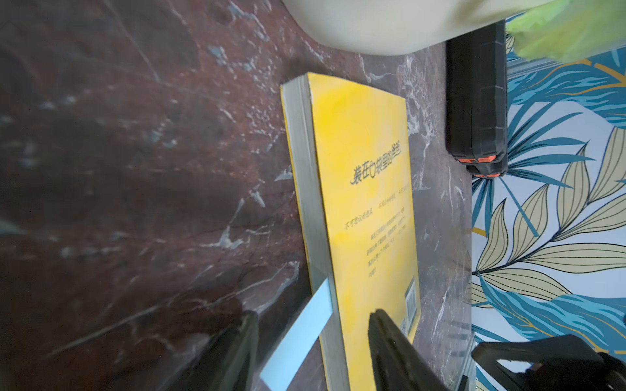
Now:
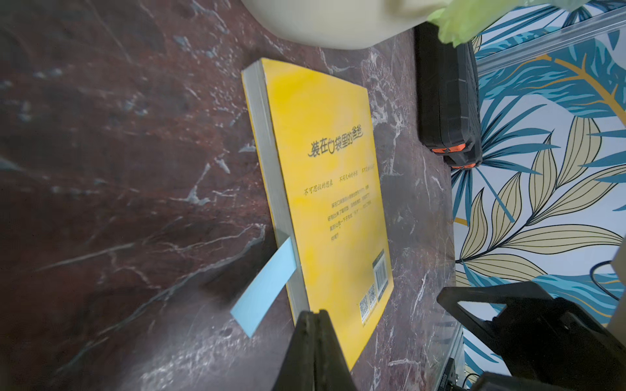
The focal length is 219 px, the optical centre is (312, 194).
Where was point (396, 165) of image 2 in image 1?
[425, 178]
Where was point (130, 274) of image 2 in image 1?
[153, 344]
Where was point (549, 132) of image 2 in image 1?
[583, 143]
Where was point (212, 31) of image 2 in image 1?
[251, 39]
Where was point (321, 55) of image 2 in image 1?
[360, 62]
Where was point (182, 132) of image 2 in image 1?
[215, 163]
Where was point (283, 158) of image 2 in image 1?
[326, 189]
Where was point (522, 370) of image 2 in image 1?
out of view
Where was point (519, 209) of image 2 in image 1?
[544, 223]
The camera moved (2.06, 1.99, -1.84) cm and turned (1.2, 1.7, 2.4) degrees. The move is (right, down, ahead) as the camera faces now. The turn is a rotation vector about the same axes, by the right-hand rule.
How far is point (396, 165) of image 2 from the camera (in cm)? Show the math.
Match in image 1: (425, 178)
Lens distortion: small
Corrected for the turn = (425, 178) rotated by (-1.2, -1.7, -2.4) degrees = (416, 178)
Disparity in x = 416 - 396 = 20 px
Pixels from centre = 416 - 312 = 104 px
Depth = (focal length · move right - pixels from centre · move ahead) / disparity = (219 · 2.06 - 104 · (-1.84)) / 20 = (451.14 - (-191.36)) / 20 = 642.5 / 20 = 32.1 cm
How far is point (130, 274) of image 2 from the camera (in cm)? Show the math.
Match in image 1: (153, 344)
Lens distortion: small, but non-square pixels can throw off triangulation
Depth by eye ≈ 8.8 cm
